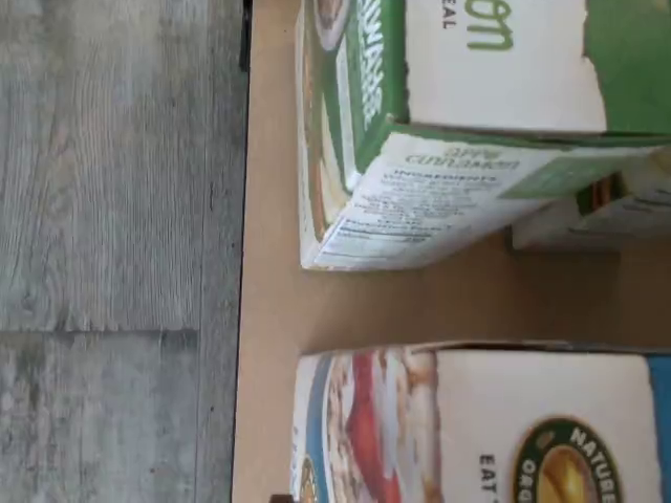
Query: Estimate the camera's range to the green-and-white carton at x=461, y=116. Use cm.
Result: 12.4 cm
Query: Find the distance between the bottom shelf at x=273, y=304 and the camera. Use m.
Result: 0.315 m
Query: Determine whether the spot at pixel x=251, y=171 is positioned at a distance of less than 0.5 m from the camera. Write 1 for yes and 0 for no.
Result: 1
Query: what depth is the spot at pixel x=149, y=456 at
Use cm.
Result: 37.0 cm
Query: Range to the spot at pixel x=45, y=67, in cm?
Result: 40.2 cm
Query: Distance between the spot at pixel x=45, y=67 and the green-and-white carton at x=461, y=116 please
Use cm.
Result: 36.3 cm
